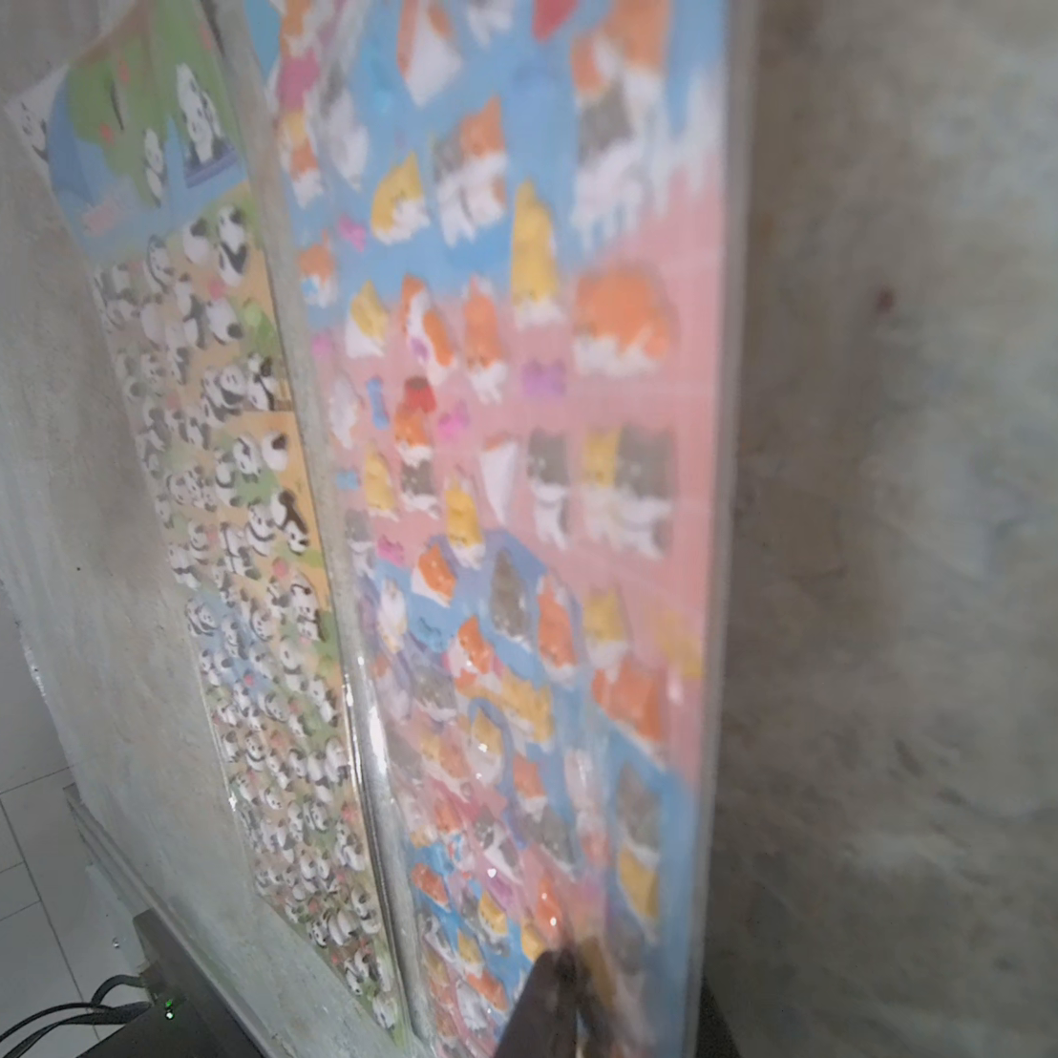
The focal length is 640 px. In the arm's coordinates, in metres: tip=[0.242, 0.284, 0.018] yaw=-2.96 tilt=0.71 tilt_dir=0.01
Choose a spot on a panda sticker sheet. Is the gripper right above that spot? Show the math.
Panda sticker sheet: pixel (126, 129)
Where the gripper would land: (616, 972)
Error right in the image ≈ -0.125 m
Error up in the image ≈ 0.118 m
Image right, in the arm's axes = (cos(yaw), sin(yaw)) = (cos(-2.96), sin(-2.96)) = (-0.984, -0.181)
Image up, in the arm's axes = (-sin(yaw), cos(yaw)) = (0.181, -0.984)
Move = error right × image right + error up × image up = -0.125 × (-0.984, -0.181) + 0.118 × (0.181, -0.984) = (0.144, -0.093) m
Target = tip + move = (0.242, 0.284) + (0.144, -0.093) = (0.386, 0.191) m
Distance to move = √(0.144² + (-0.093)²) = 0.171 m
Lined up (within 0.02 m)? 0.171 ≥ 0.02, so no
